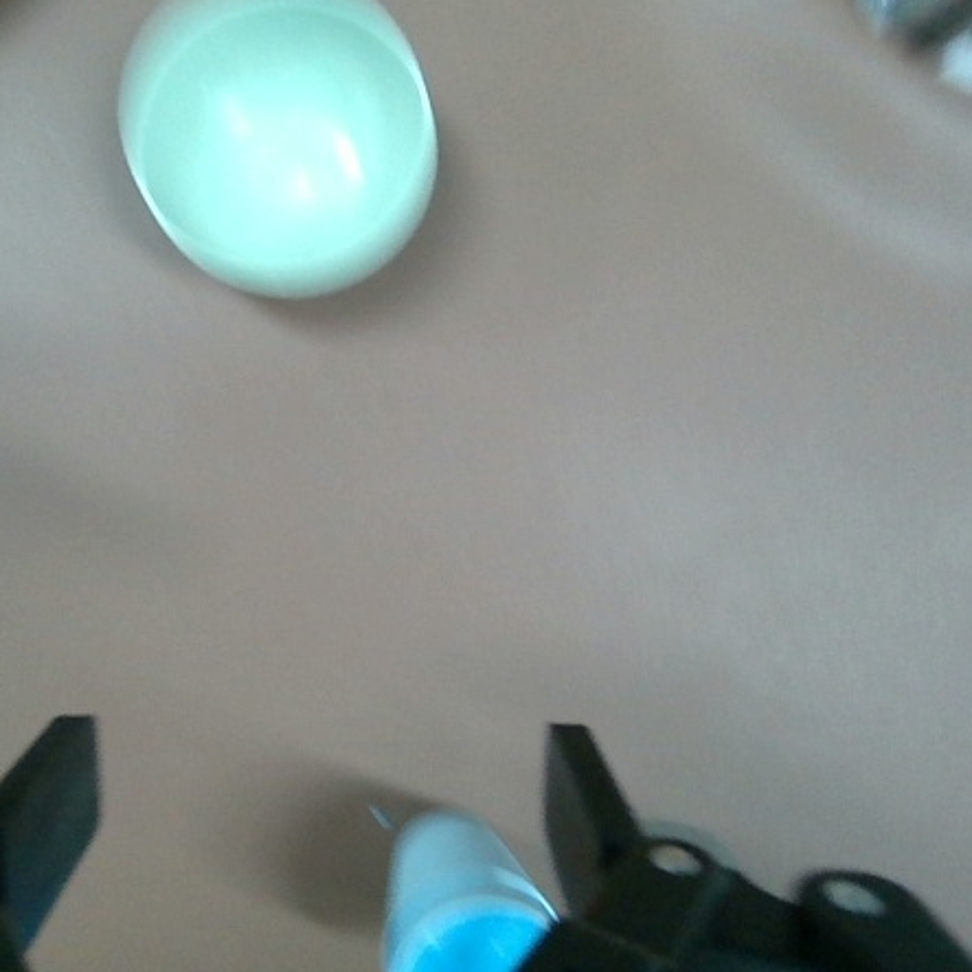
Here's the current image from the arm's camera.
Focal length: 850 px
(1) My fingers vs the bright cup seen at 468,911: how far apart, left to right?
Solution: right: 1.8 in
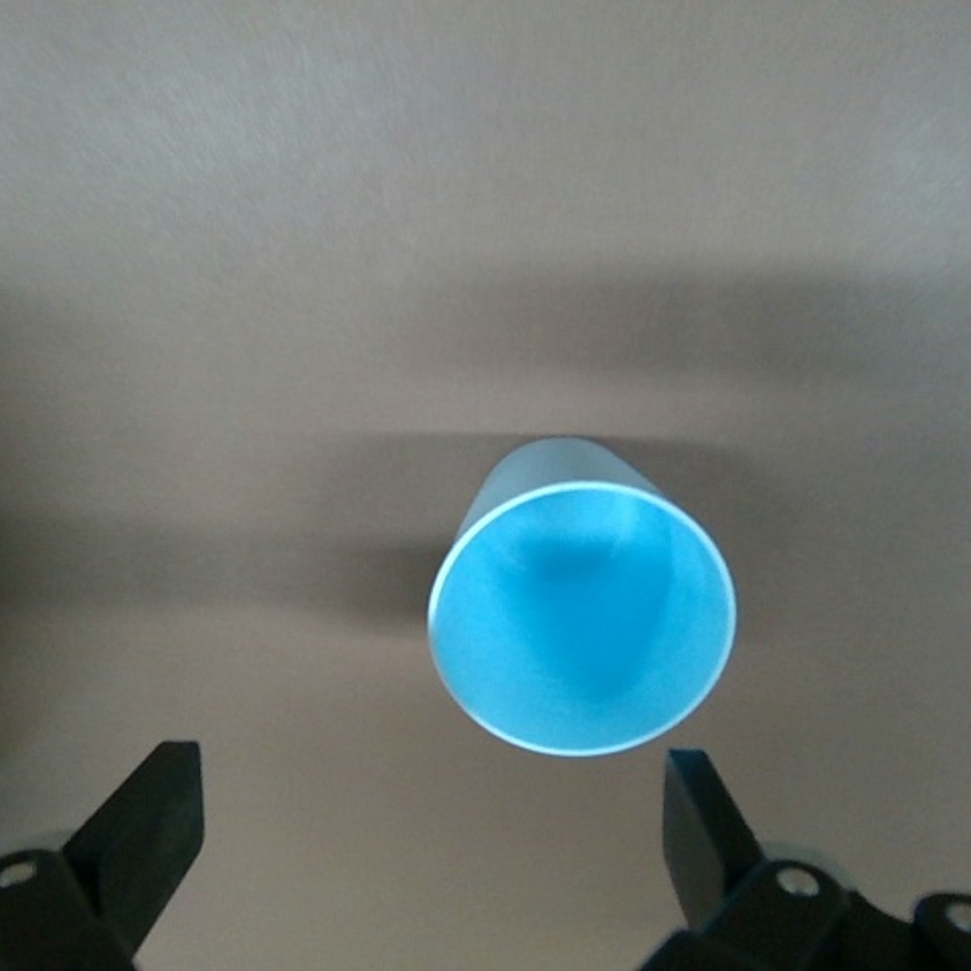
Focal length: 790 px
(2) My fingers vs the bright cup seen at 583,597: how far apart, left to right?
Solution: right: 1.8 in
